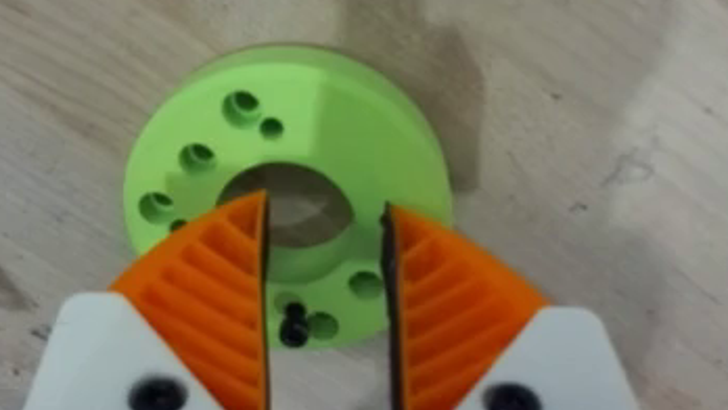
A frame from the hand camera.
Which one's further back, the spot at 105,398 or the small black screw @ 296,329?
The small black screw @ 296,329.

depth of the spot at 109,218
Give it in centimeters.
Approx. 22.6 centimeters.

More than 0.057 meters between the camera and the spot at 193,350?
Yep.

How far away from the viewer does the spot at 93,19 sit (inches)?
Approx. 7.8 inches.

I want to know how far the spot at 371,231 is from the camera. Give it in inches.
Approx. 8.3 inches.

